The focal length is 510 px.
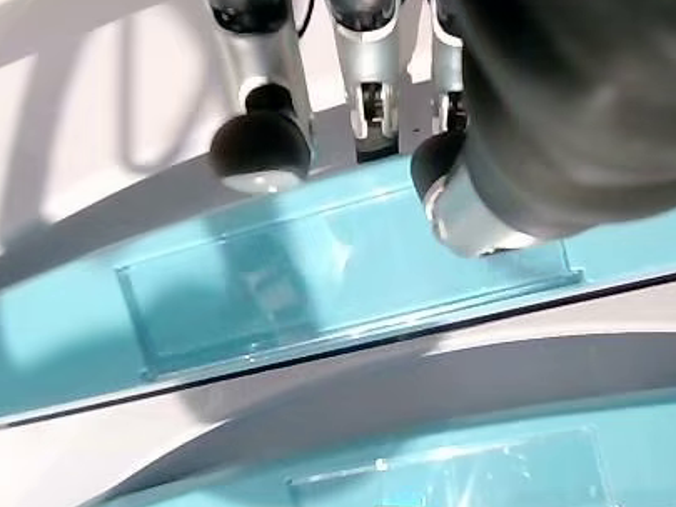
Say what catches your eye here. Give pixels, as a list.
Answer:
- clear label holder [331, 279]

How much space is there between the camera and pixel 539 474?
138 mm

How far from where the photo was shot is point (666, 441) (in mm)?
130

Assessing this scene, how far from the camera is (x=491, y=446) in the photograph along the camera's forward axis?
14.2 centimetres

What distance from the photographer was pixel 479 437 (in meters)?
0.142

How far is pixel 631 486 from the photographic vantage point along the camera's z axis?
13.3 centimetres
